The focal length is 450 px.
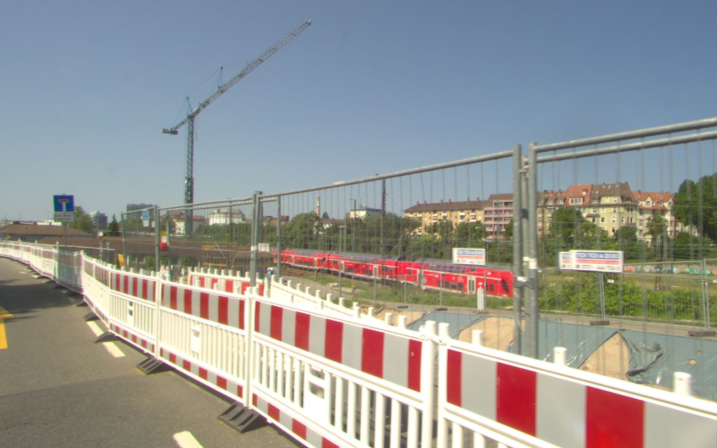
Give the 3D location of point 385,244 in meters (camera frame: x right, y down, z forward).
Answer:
(3.71, 2.70, 59.93)

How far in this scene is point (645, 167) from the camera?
2084mm

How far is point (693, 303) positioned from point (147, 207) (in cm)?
1870

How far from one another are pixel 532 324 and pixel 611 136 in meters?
15.6

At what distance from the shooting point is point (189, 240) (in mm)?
6727

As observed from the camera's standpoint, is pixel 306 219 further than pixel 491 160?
Yes

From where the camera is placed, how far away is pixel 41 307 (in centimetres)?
1007

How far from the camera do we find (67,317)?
8.84 meters

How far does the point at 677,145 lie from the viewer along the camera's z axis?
174 cm

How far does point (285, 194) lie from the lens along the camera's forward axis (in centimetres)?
449

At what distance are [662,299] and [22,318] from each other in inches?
817

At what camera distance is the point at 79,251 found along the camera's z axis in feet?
37.8

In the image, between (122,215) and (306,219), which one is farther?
(122,215)

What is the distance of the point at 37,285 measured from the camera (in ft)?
47.4

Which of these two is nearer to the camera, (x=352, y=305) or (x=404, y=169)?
(x=404, y=169)

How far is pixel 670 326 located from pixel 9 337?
1541cm

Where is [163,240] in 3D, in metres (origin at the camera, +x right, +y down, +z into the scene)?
(-3.25, 0.26, 7.67)

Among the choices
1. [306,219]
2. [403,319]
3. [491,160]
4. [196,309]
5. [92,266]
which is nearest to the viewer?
[491,160]

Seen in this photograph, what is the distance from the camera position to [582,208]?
2204 millimetres

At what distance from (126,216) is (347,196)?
817 centimetres

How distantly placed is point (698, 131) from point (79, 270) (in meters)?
13.0

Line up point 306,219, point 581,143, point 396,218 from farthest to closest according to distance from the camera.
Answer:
point 306,219 > point 396,218 > point 581,143

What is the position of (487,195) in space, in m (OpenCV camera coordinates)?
(0.75, -0.16, 2.55)
